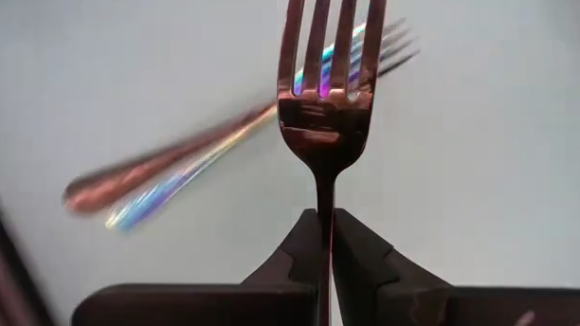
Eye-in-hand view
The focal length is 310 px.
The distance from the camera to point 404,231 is 20 cm.
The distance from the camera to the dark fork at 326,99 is 9 cm.
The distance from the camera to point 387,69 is 19 cm.
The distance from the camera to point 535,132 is 21 cm.
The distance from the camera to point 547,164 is 21 cm.
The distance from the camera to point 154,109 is 18 cm.
